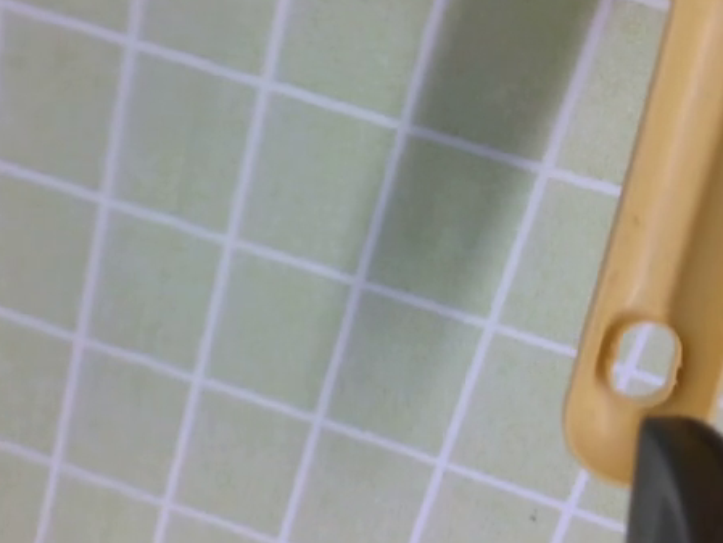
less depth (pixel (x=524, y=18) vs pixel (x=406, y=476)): Pixel (x=524, y=18).
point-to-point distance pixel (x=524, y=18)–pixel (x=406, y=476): 150 mm.
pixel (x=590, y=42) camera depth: 266 mm.
